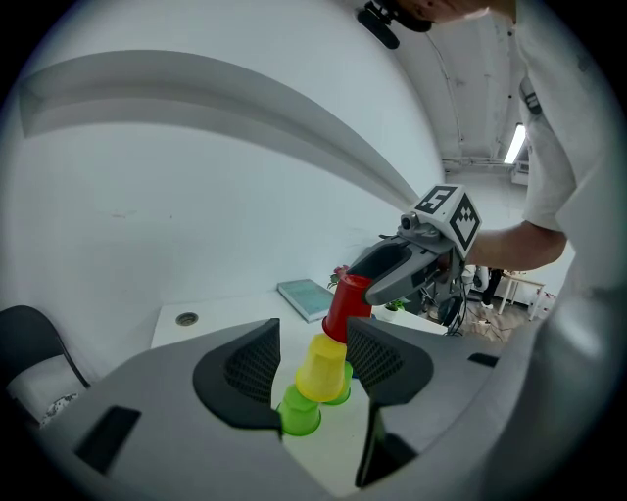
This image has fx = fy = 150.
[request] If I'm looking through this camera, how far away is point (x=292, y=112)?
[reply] 43.6 cm.
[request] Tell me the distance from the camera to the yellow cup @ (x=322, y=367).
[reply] 14.6 cm.
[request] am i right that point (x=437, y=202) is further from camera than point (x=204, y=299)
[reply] Nope.
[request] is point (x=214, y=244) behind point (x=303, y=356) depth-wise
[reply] Yep.
